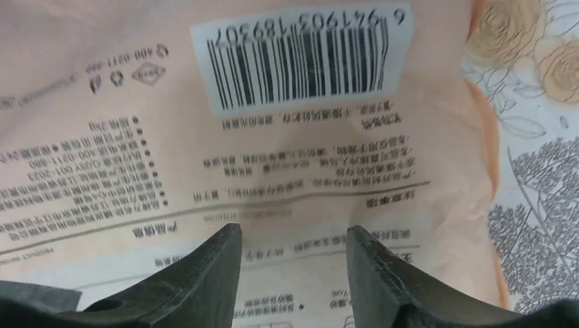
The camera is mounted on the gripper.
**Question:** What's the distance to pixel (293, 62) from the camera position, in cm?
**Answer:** 12.8 cm

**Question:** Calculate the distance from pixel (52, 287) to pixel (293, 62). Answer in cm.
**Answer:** 13.2 cm

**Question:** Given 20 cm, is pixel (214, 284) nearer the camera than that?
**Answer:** yes

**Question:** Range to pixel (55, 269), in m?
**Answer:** 0.154 m

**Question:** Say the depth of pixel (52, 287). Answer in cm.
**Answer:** 15.8 cm

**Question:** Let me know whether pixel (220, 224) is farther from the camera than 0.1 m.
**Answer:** yes

